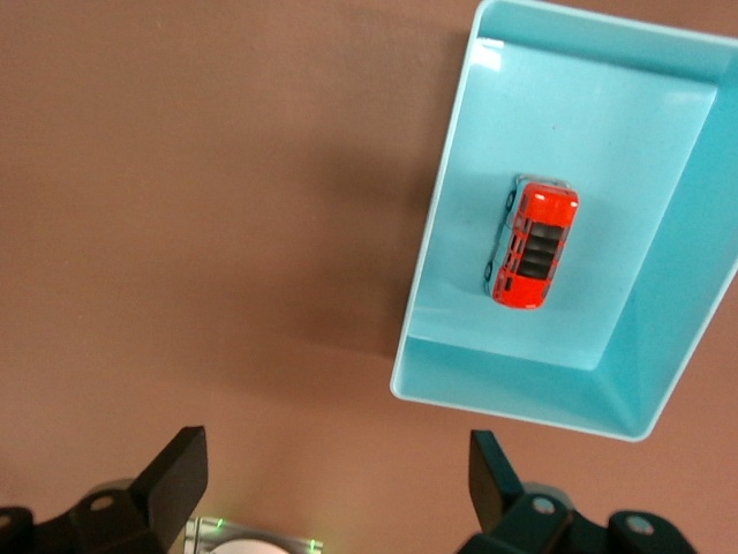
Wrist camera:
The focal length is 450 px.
Estimate the distance from the camera to point [44, 163].

445 mm.

For this image, is point [15, 313] less than 200 mm away from the camera?

No.

Please report how much more distance separates the camera from point [73, 434] than from point [460, 257].

121 mm.

what is distance of point [324, 214] to the camera

447 mm.

What's the camera depth reading for point [288, 226]?

454 mm.

